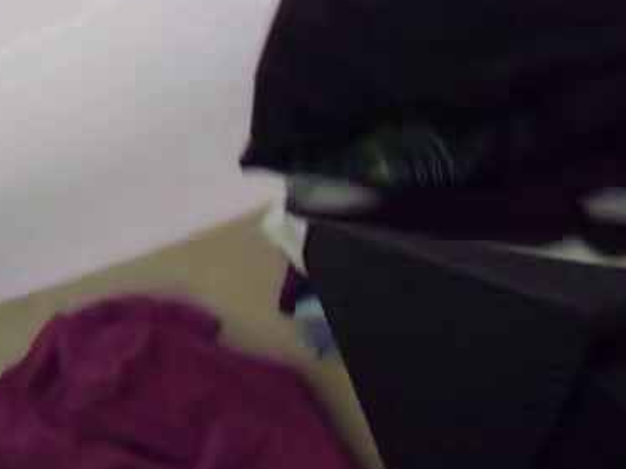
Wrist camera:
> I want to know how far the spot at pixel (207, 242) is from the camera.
Looks like 526 mm.
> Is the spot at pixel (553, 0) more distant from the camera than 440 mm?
no
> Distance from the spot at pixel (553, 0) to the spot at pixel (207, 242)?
My estimate is 382 mm.
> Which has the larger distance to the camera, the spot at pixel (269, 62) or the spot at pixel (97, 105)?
That would be the spot at pixel (97, 105).
